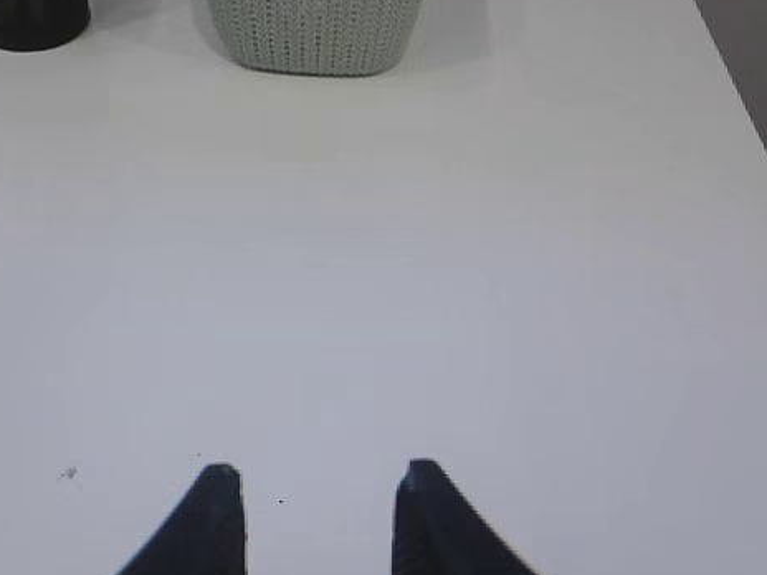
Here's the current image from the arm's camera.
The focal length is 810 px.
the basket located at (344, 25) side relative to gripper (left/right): right
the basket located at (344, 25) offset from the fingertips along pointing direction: 43.7 centimetres
